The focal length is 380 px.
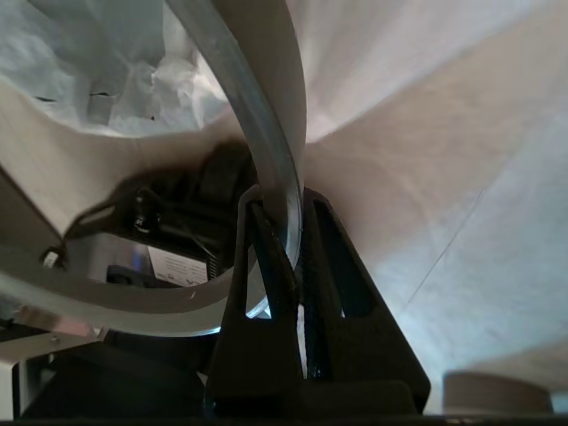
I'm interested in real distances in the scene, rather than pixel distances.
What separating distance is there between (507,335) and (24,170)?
1171 mm

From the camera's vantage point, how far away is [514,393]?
103.8cm

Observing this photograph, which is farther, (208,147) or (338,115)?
(208,147)

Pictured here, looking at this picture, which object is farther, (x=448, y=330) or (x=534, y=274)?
(x=448, y=330)

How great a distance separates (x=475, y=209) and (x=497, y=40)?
278 millimetres

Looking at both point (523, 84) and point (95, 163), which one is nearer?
point (523, 84)

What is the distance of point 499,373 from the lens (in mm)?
1008

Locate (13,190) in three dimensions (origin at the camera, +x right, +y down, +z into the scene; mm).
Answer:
(-700, -59, 929)

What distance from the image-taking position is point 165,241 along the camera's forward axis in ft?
1.63

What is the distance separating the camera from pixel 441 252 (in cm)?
72.5

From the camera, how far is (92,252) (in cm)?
51.7

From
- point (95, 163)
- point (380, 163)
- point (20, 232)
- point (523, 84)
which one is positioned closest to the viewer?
point (523, 84)

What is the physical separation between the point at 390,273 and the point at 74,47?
0.70 meters

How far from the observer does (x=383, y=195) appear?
2.139ft

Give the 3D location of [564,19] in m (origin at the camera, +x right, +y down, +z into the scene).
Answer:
(0.284, -0.197, 0.404)

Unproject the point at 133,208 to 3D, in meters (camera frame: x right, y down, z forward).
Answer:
(-0.214, -0.007, 0.524)

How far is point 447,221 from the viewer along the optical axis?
0.66 meters

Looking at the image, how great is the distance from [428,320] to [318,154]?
0.53 metres

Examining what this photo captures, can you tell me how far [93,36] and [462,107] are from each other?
434mm

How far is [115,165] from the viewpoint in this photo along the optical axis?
754 millimetres

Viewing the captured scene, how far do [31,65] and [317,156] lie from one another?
42.6cm

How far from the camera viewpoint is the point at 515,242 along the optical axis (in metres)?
0.66

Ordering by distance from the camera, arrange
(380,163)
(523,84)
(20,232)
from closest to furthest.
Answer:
1. (523,84)
2. (380,163)
3. (20,232)
